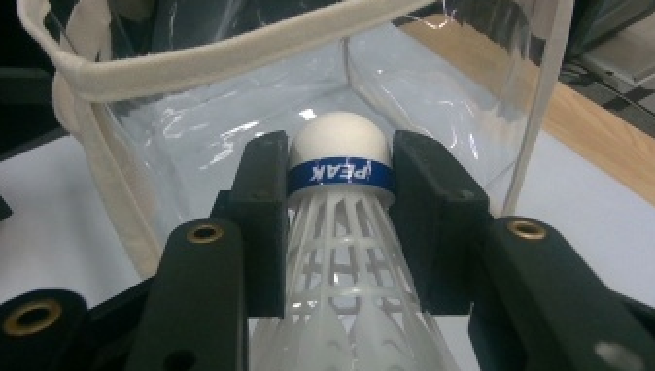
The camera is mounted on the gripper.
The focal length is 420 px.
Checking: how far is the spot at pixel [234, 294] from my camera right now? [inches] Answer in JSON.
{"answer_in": 2.4}

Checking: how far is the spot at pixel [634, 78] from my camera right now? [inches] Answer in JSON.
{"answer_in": 60.5}

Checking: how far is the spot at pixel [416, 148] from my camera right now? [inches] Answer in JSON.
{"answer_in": 4.0}

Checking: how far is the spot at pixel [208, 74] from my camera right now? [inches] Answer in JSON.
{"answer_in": 4.4}

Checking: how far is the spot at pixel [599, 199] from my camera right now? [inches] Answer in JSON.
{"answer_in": 13.5}

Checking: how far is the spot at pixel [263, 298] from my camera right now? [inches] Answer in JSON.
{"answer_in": 3.2}

